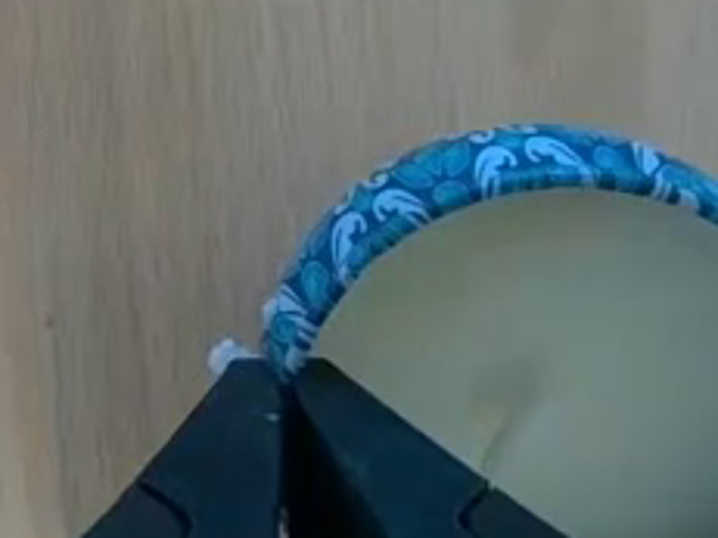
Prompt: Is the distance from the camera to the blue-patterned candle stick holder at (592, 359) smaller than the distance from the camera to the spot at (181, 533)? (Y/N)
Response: N

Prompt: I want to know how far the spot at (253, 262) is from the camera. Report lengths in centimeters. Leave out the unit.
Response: 14.7

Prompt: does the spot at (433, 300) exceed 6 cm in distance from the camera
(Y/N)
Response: Y

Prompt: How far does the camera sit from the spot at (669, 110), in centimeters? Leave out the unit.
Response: 16.8

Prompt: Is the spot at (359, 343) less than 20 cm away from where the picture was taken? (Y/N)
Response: Y

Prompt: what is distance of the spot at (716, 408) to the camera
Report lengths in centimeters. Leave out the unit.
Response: 11.7

